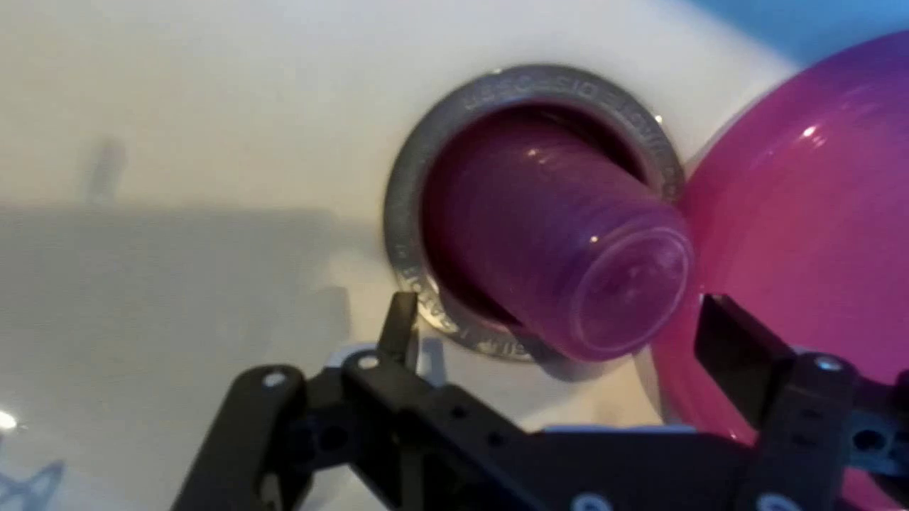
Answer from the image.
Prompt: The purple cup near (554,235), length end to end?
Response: 9.8 cm

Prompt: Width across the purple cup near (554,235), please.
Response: 6.4 cm

